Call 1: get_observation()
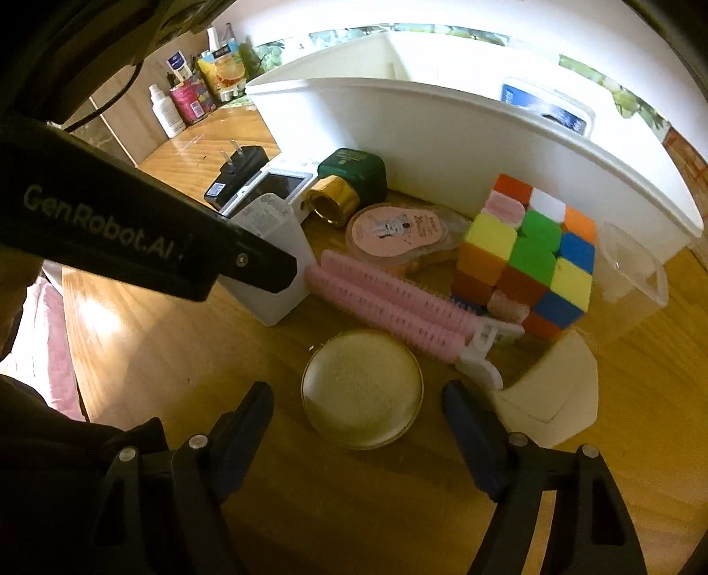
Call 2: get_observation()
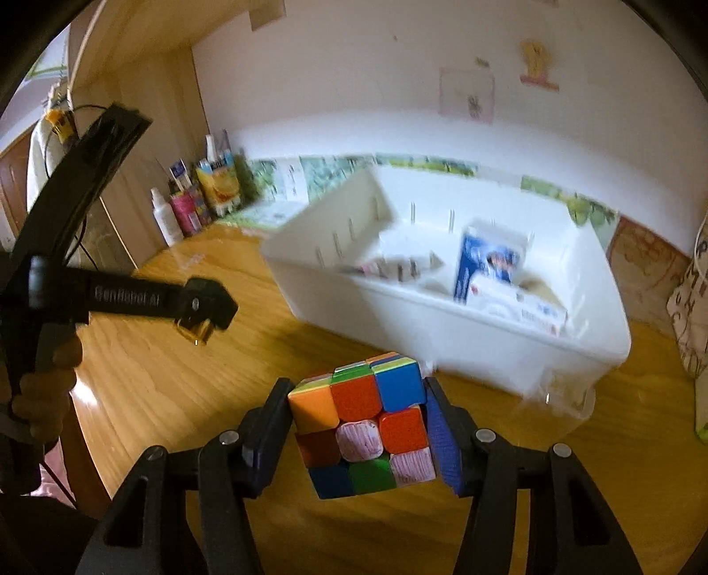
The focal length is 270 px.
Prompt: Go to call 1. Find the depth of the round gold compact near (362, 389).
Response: It's roughly 11.4cm from the lens.

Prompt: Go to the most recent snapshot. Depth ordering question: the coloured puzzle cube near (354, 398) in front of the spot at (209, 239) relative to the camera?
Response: yes

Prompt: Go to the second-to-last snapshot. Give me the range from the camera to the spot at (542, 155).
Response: Estimated at 9.7cm.

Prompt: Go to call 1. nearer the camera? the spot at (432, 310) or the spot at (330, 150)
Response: The spot at (432, 310), by the look of it.

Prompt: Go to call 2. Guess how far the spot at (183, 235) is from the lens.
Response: Maybe 48.7cm.

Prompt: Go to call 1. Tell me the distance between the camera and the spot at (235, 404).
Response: Close to 13.6cm.

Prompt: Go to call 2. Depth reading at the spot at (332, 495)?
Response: The depth is 9.4cm.

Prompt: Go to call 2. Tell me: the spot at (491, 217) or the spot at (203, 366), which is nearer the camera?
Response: The spot at (203, 366) is closer.

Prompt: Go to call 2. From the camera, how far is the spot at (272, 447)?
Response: 7.6cm, roughly.

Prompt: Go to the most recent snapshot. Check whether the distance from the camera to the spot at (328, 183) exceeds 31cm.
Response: yes

